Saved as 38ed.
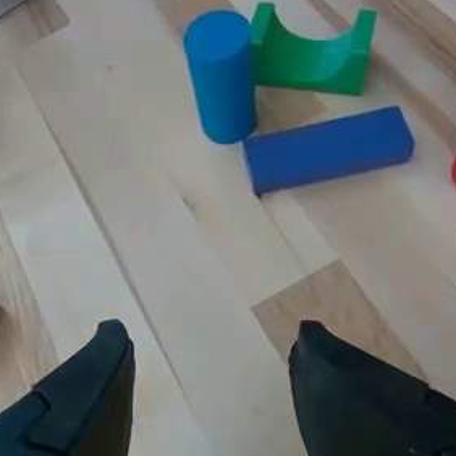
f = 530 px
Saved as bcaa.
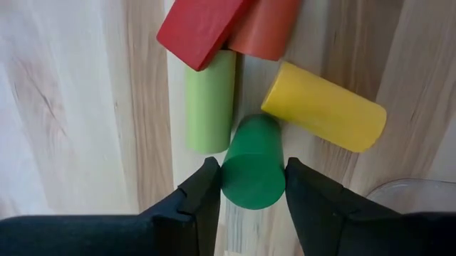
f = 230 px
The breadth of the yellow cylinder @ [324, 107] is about twenty-eight millimetres.
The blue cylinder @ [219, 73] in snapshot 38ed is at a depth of two hundred twenty-eight millimetres.
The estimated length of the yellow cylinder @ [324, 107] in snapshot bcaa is sixty millimetres.
